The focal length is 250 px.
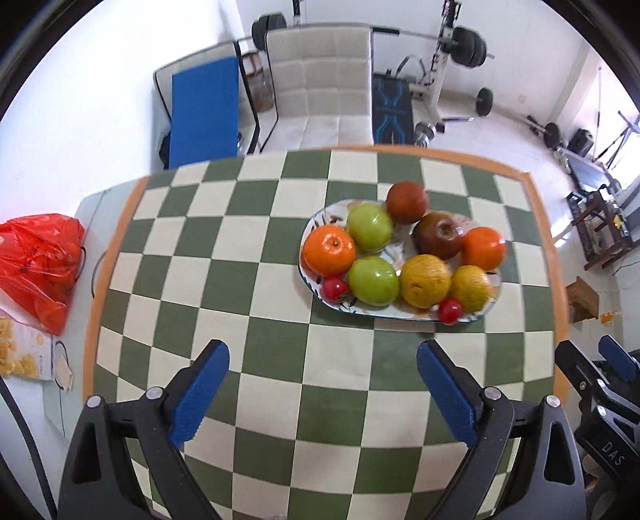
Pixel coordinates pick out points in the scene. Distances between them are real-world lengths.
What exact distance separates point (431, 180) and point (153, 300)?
0.485m

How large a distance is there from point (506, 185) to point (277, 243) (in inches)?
16.88

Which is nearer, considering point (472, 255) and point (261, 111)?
point (472, 255)

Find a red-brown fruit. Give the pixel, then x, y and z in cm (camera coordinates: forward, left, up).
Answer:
[407, 202], at (26.1, -9.7, 7.9)

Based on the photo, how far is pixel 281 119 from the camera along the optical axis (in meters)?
0.878

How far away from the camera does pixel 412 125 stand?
1.182 meters

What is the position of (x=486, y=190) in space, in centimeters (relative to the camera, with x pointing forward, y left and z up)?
(34.4, -29.0, 14.3)

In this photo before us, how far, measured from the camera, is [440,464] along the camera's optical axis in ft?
0.691

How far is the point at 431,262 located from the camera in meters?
0.241

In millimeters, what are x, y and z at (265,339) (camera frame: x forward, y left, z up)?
(288, 69, -83)

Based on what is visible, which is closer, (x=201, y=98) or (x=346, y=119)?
(x=201, y=98)

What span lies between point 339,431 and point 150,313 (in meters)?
0.318

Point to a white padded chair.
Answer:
[320,88]

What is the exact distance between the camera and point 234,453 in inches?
9.26

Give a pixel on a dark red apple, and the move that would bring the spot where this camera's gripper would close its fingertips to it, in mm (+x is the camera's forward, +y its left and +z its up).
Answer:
[440, 235], offset (124, -135, 76)

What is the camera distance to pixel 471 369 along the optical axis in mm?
252

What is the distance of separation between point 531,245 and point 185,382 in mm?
476

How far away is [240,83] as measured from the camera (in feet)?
2.299

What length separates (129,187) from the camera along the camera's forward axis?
1.378ft

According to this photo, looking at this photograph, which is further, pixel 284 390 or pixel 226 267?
pixel 226 267

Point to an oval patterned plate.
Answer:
(315, 225)

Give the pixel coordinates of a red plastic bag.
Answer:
[38, 264]

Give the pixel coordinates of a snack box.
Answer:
[23,351]
